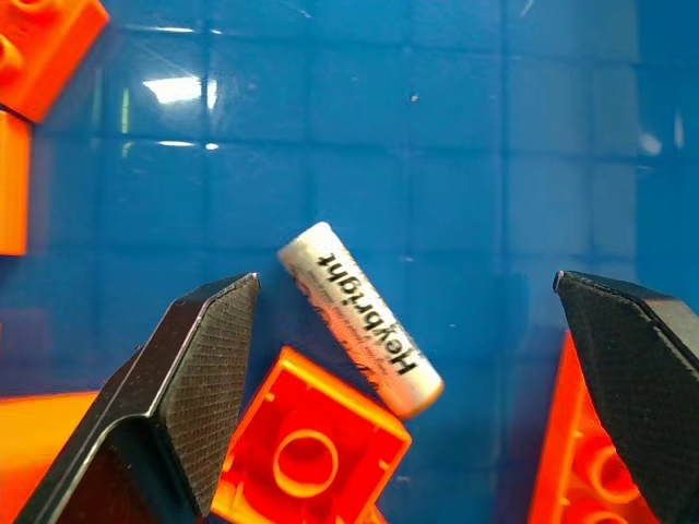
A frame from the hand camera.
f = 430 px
what is distance of the orange brick located at (311, 457) to the camera
Give it in centimeters. Reply in plain English. Write "not visible" for anything that's not in the picture.
Relative to the camera, the orange brick located at (311, 457) sits at a depth of 10.8cm.

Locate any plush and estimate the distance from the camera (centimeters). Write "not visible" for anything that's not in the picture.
not visible

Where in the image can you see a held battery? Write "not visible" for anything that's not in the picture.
not visible

Camera distance of point (595, 349), in centimeters? Reply in plain English.
Point (595, 349) lies at roughly 8.6cm from the camera.

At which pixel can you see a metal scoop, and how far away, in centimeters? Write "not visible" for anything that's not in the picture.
not visible

What's the z-distance of point (358, 397) from the camera, in centimeters? Reply in plain English.
The depth at point (358, 397) is 11.3cm.

